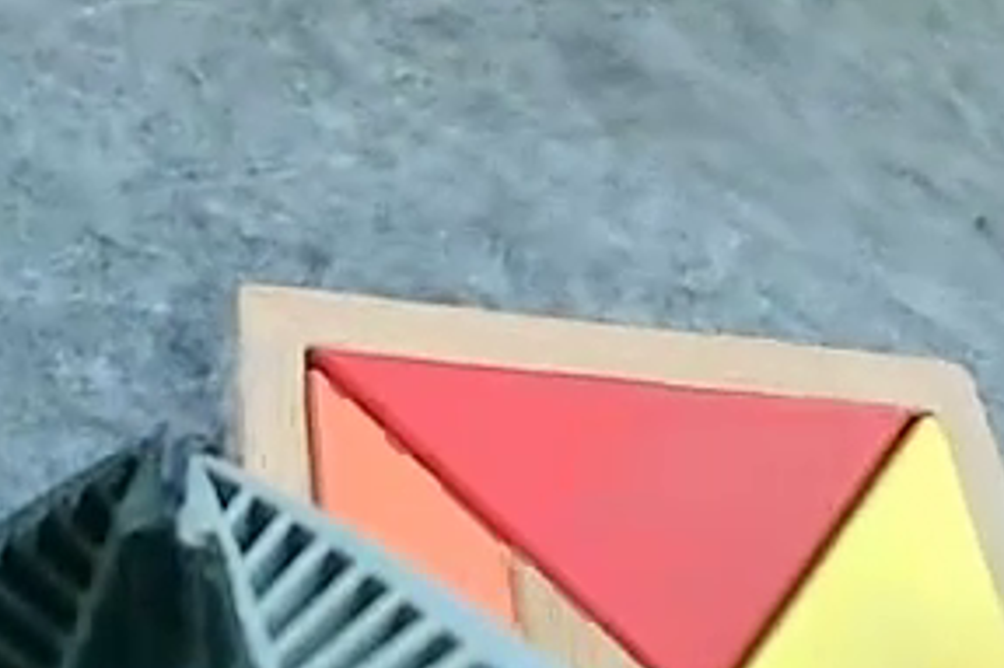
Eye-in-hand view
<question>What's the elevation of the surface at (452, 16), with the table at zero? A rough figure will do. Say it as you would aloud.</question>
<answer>Zero millimetres.</answer>
